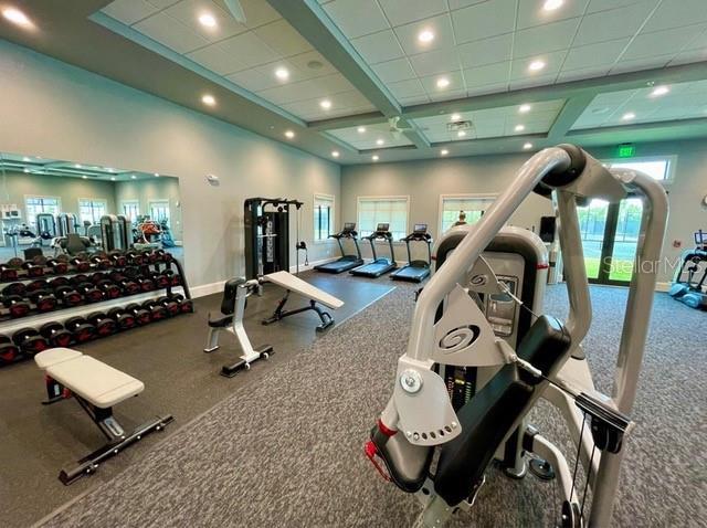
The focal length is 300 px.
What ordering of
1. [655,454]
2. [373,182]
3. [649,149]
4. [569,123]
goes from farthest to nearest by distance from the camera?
1. [373,182]
2. [649,149]
3. [569,123]
4. [655,454]

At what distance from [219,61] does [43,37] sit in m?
1.64

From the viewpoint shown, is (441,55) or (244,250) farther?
(244,250)

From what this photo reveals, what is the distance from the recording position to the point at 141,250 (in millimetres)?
4422

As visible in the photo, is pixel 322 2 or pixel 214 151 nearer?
pixel 322 2

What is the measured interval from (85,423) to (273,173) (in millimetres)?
5792

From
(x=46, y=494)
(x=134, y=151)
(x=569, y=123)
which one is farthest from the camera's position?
(x=569, y=123)

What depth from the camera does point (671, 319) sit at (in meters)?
4.52

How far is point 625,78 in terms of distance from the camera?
371 centimetres

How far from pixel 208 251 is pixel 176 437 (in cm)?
409

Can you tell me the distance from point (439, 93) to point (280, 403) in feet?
15.2

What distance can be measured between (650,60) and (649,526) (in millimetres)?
4593

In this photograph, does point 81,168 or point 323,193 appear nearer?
point 81,168

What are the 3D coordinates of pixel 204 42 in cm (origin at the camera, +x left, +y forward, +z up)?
(166, 332, 247)

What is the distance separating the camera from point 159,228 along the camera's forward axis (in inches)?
186

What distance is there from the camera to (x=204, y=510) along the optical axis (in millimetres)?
1528

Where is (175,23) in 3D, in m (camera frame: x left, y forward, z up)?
(1.80, 3.00, 2.42)

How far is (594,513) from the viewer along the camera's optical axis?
117cm

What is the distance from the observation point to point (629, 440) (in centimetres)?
207

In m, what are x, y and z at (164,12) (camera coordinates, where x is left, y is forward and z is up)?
(1.81, 2.84, 2.39)

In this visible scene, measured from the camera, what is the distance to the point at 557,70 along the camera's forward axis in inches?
146

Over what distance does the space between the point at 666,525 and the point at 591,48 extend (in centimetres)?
417

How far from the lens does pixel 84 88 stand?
3732mm
